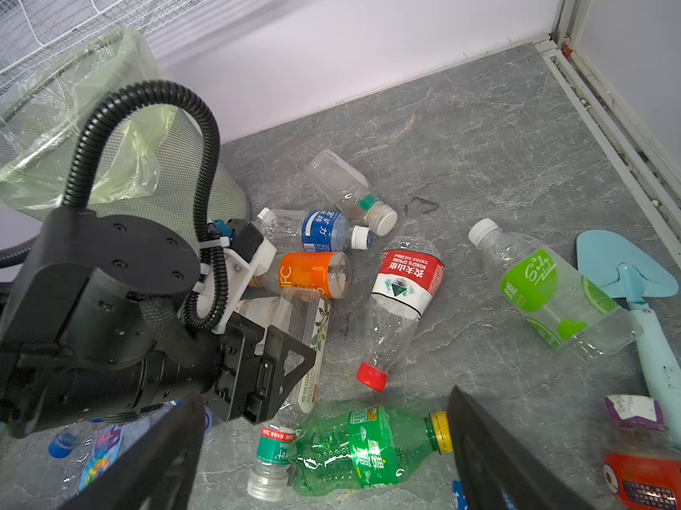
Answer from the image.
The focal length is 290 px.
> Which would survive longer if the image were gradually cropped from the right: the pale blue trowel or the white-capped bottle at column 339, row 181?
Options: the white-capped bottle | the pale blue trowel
the white-capped bottle
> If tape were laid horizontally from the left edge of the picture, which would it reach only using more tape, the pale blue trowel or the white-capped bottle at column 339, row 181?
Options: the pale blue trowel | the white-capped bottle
the pale blue trowel
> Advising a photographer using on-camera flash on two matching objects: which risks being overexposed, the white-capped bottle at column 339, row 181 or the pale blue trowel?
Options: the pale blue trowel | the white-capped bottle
the pale blue trowel
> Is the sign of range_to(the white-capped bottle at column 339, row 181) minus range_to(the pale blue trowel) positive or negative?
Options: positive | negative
positive
